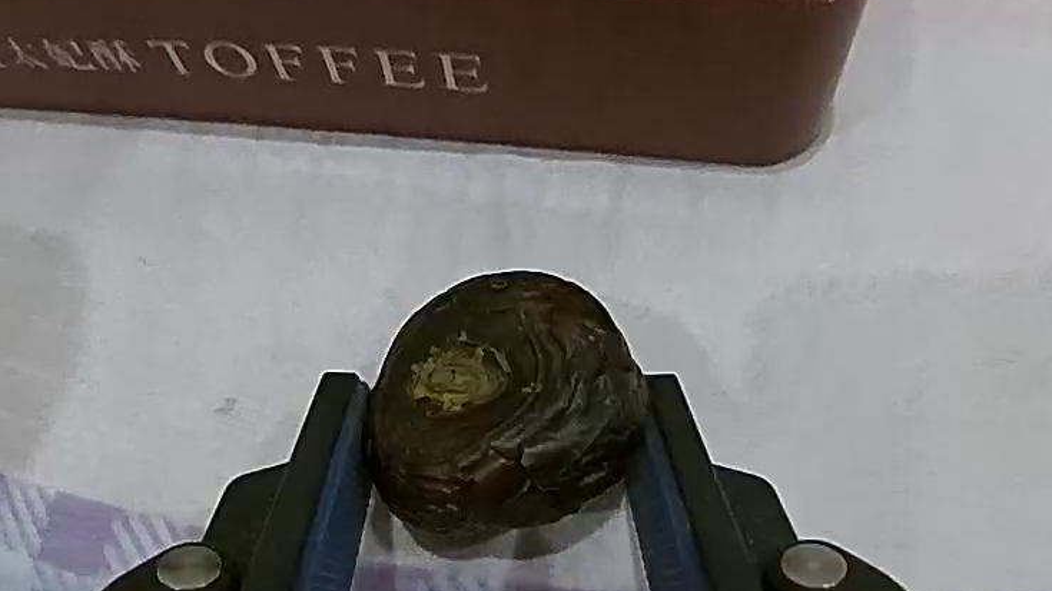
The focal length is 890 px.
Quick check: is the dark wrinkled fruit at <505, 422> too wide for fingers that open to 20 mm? yes
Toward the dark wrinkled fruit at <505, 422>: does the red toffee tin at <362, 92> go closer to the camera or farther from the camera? closer
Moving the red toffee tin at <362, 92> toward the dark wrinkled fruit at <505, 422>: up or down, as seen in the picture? down
